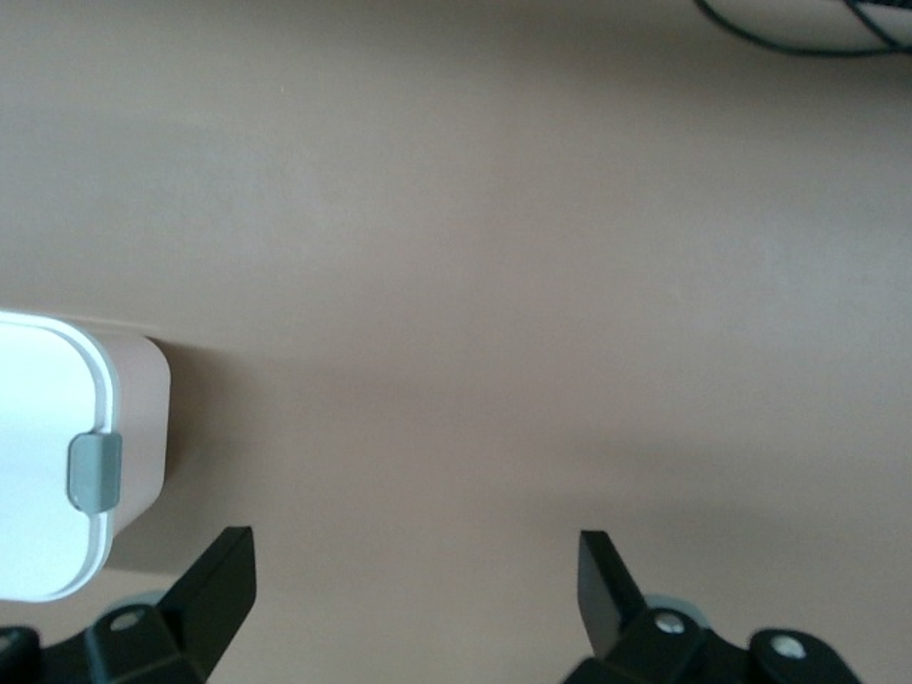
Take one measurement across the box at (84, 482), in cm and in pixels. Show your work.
Real span: about 21.0 cm
Edge pixels: (84, 331), (84, 583)
Span in pixels = 583 - 331 = 252 px
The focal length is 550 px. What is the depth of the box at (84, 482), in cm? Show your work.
Depth = focal length * real span / span in pixels = 550 * 21.0 / 252 = 45.8 cm
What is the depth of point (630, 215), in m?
0.566
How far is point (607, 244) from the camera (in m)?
0.569
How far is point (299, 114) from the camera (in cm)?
56.1
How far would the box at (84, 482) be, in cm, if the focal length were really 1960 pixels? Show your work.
Depth = focal length * real span / span in pixels = 1960 * 21.0 / 252 = 163.3 cm
